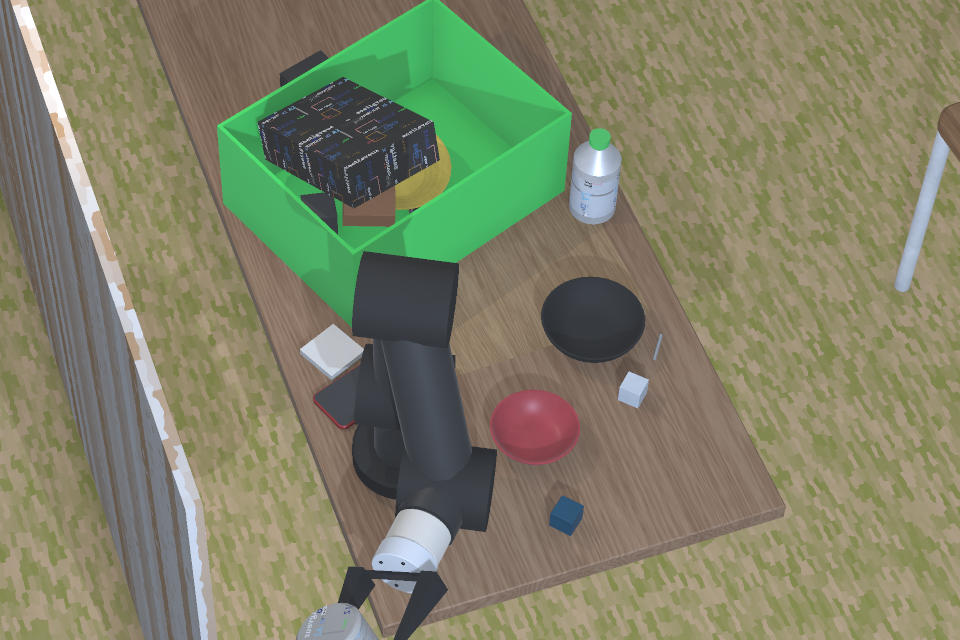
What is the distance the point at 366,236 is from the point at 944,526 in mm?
1232

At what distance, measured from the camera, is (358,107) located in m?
3.35

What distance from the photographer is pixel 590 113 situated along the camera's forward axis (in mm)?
4588

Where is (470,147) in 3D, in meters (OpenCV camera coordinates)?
(-0.014, -0.257, 3.537)

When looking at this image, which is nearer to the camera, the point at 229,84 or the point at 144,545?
the point at 144,545

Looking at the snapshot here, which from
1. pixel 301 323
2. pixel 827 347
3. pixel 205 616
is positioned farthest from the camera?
pixel 827 347

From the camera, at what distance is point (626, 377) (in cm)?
325.9

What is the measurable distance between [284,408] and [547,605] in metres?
0.59

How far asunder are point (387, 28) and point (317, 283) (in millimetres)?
399

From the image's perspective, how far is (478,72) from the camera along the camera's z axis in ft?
11.47

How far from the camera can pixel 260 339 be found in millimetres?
4236

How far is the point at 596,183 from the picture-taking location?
3.39m

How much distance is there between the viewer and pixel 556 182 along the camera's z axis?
11.362 feet

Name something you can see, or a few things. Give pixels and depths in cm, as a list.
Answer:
- tile (332, 351): 329.5 cm
- cube (633, 389): 324.8 cm

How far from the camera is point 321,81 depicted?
342.3cm

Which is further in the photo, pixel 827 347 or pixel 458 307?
pixel 827 347

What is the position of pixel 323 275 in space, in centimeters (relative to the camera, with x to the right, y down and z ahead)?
(-21.8, -6.2, 331.2)

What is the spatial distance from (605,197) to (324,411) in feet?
1.73
